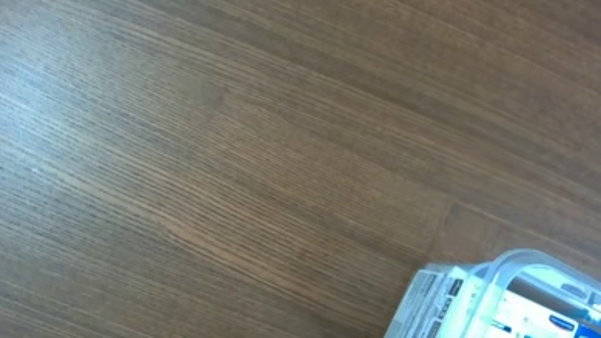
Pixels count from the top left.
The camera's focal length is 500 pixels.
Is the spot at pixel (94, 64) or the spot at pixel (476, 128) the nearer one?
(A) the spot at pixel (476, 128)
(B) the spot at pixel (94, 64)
(B) the spot at pixel (94, 64)
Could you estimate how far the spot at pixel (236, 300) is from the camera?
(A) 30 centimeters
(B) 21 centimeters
(A) 30 centimeters
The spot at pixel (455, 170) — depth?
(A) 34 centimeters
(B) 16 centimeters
(A) 34 centimeters
